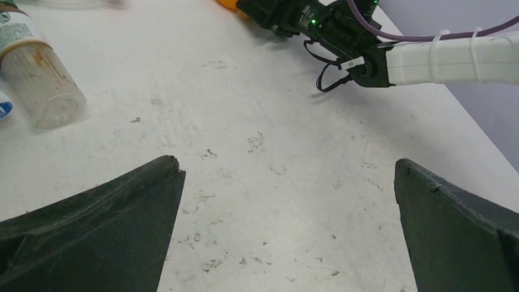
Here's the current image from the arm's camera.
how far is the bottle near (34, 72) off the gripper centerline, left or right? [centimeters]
Left: 26 centimeters
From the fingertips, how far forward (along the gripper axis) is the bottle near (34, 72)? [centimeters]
Approximately 18 centimeters
